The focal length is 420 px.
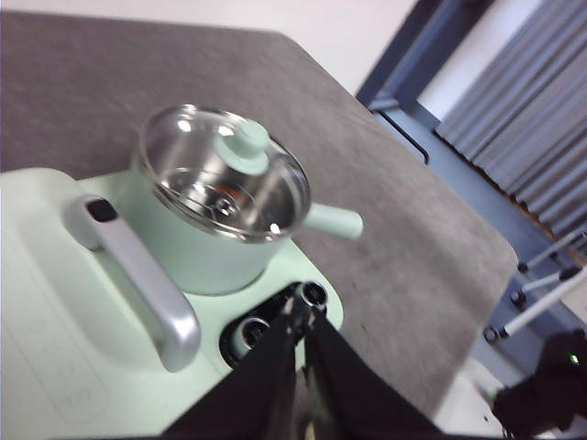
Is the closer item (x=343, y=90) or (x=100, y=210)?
(x=100, y=210)

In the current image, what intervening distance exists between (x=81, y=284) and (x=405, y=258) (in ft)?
1.625

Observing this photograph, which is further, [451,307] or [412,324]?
[451,307]

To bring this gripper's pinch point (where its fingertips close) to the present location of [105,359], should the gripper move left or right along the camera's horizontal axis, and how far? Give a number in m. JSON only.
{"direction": "left", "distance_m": 0.125}

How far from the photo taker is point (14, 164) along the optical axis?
433mm

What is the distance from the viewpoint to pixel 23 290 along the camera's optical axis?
0.889 ft

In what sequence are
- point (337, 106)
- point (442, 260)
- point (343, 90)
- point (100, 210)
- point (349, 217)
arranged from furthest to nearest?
point (343, 90), point (337, 106), point (442, 260), point (349, 217), point (100, 210)

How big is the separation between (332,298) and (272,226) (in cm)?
13.8

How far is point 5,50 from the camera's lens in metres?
0.538

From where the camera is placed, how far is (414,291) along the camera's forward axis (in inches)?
24.53

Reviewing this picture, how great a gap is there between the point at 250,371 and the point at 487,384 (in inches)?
22.65

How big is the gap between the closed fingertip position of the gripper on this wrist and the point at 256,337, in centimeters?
23.9

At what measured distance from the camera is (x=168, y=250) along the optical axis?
0.337 metres

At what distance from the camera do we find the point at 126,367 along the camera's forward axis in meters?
0.270

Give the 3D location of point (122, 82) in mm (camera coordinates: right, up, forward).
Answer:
(-260, 203, 613)

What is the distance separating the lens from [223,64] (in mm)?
800

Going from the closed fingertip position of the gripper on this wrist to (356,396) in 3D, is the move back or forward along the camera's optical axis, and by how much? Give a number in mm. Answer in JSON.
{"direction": "back", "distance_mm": 47}

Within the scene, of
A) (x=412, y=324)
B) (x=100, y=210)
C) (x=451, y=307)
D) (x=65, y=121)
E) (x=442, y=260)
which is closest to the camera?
(x=100, y=210)

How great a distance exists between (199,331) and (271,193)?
0.140 m

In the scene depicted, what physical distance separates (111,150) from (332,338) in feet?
1.610

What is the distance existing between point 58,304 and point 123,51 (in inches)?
20.52

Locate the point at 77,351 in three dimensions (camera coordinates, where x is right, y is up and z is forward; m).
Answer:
(-0.139, -0.082, 0.262)

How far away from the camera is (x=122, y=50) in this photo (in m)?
0.666

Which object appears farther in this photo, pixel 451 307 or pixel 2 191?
pixel 451 307

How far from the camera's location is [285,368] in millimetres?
96

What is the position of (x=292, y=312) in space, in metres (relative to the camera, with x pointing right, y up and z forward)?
(-0.002, -0.025, 0.115)

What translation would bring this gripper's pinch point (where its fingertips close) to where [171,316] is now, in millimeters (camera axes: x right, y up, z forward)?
(-84, -32, 146)
